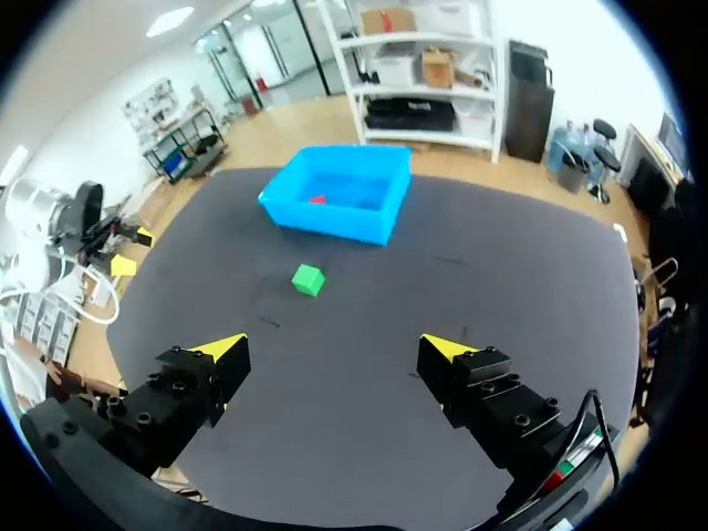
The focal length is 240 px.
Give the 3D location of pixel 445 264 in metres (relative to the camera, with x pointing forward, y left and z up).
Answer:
(0.302, -0.143, -0.009)

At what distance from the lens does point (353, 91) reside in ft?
4.641

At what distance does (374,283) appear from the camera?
316 mm

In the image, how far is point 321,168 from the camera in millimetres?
468

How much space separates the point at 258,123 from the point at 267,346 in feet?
12.358

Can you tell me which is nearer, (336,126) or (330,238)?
(330,238)

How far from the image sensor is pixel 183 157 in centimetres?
298.5

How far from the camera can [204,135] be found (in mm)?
2954

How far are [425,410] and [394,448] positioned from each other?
5.6cm

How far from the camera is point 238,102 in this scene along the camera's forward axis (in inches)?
136.24

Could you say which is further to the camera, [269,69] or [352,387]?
[269,69]

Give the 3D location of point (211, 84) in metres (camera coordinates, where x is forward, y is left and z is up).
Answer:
(3.113, 2.546, 3.411)

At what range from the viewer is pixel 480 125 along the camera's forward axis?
1264 mm

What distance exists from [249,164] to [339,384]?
8.204ft

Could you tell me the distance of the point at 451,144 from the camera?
160.4cm

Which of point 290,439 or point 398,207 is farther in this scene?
point 398,207

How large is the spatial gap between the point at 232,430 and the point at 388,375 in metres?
0.229
